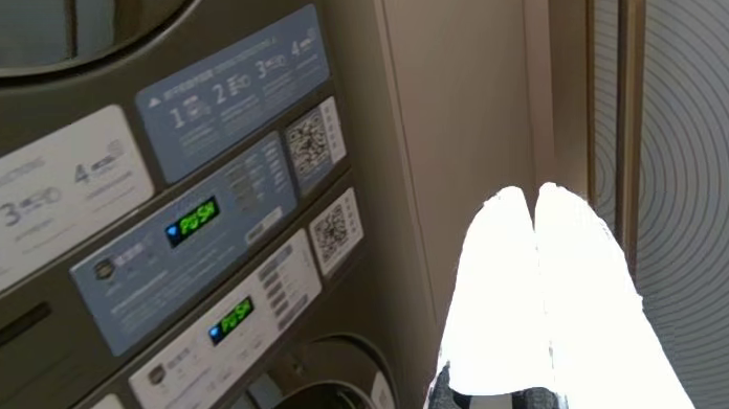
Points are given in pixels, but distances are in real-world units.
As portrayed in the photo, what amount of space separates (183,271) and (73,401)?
0.160 meters

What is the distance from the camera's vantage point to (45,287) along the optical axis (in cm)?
63.4

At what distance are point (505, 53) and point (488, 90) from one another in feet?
0.310

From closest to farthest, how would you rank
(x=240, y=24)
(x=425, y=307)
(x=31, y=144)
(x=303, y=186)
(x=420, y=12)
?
1. (x=31, y=144)
2. (x=240, y=24)
3. (x=303, y=186)
4. (x=420, y=12)
5. (x=425, y=307)

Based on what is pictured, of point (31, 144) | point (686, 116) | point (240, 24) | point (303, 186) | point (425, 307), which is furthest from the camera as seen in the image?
point (425, 307)

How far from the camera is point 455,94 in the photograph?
1180 millimetres

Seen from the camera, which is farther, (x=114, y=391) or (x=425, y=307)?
(x=425, y=307)

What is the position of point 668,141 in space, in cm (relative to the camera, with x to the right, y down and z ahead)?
(33.5, -7.1, 71.6)

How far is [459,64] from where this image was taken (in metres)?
1.177

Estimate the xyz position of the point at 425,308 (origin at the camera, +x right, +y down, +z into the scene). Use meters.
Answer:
(0.115, 0.193, 1.261)

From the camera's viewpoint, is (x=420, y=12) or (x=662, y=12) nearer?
(x=662, y=12)

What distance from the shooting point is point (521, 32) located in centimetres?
136.7

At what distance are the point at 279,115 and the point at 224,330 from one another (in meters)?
0.261

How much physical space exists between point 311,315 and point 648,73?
0.545 meters

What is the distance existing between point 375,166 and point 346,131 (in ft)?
0.295

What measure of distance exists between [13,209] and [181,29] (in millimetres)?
233

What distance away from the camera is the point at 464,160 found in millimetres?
1256

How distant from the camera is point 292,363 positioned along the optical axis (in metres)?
0.951

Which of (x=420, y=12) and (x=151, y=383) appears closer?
(x=151, y=383)

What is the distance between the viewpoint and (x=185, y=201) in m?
0.746

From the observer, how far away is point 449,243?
1265 mm

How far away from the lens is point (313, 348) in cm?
99.4

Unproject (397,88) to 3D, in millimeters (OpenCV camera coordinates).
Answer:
(52, -174, 1036)
